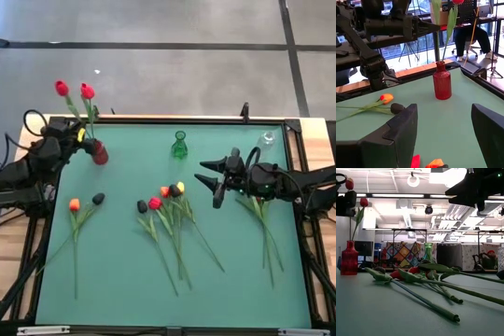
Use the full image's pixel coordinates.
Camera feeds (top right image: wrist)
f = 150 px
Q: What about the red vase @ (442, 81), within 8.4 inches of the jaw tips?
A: no
